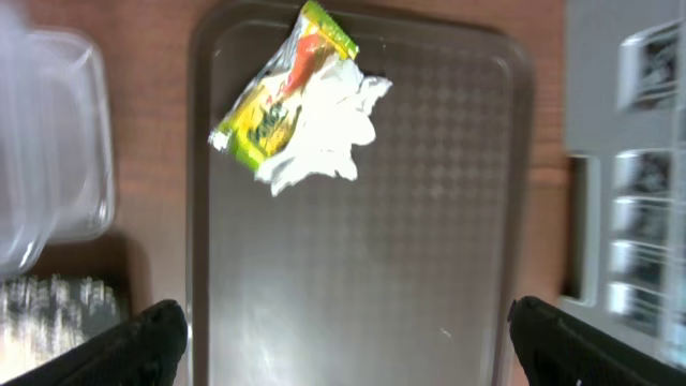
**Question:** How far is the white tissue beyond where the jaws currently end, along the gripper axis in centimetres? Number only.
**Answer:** 19.1

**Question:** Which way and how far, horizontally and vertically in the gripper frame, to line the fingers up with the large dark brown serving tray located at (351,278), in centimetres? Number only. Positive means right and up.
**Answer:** +0.5, -12.7

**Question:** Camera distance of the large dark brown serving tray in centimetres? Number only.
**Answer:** 30.3

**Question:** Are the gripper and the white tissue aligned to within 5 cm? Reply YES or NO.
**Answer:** YES.

